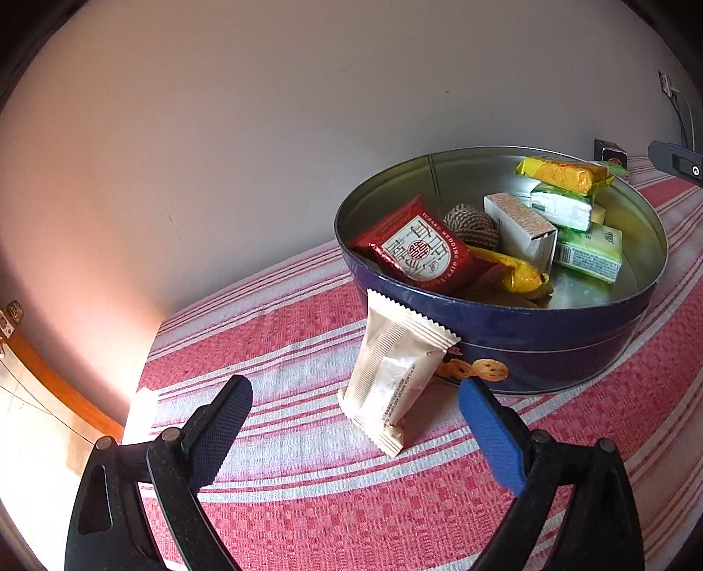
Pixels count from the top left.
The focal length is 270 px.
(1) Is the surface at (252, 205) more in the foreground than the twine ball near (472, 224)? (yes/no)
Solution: No
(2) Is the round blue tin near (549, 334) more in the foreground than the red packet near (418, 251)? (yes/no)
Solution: Yes
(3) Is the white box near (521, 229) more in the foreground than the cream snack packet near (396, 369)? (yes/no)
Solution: No
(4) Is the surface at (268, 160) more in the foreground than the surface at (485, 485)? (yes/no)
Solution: No
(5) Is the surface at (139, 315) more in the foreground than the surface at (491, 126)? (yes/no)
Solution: No
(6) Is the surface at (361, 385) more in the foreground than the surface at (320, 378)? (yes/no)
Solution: Yes
